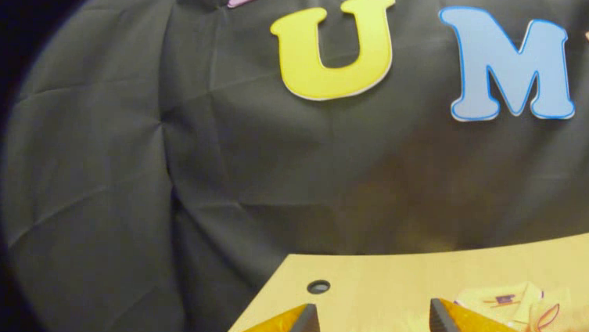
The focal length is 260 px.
1. which of the point at column 472, row 90 and the point at column 286, row 105 does the camera see from farther away
Answer in JSON.
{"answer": "point at column 286, row 105"}
2. Find which of the point at column 280, row 63 and the point at column 541, row 200 lies farther from the camera. Answer in JSON.
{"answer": "point at column 280, row 63"}
3. Give the depth of the point at column 223, row 295 relative to the camera. Measure in inches. Answer in JSON.
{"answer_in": 37.7}
